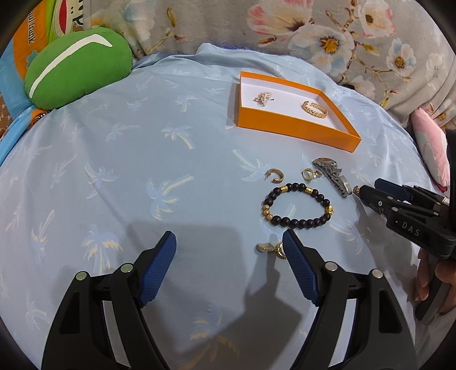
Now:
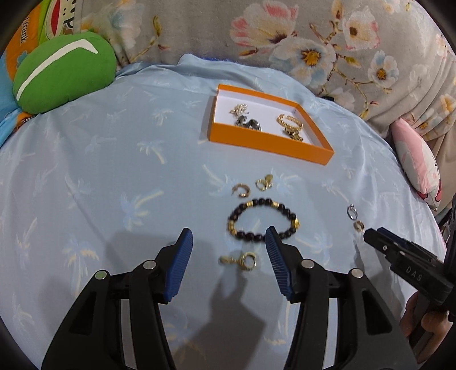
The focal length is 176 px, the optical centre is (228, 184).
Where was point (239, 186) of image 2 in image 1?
[272, 171]
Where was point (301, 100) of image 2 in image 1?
[323, 87]
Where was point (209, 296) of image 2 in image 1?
[246, 288]
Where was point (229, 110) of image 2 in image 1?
[254, 98]
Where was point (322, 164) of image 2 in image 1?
[349, 151]
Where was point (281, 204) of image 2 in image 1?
[314, 189]
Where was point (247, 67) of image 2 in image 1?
[267, 54]
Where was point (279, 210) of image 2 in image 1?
[313, 196]
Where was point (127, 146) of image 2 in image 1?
[151, 132]
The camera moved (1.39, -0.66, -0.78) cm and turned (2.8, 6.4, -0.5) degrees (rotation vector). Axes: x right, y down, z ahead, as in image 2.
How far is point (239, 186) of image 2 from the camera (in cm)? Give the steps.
In image 1: (272, 171)
Lens distortion: small
Without the rotation = (272, 171) rotated by (-2.8, -6.4, 0.5) degrees = (252, 180)
Shift in x = 252 - 239 = 13 px
Pixels from centre = 252 - 228 = 24 px
Depth = (focal length * move right - pixels from centre * move ahead) / shift = (176 * 1.39 - 24 * (-0.78)) / 13 = (244.64 - (-18.72)) / 13 = 263.36 / 13 = 20.3 cm
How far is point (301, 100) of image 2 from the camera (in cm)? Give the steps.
In image 1: (323, 87)
Lens distortion: too large to triangulate
Estimated depth ≈ 41.8 cm
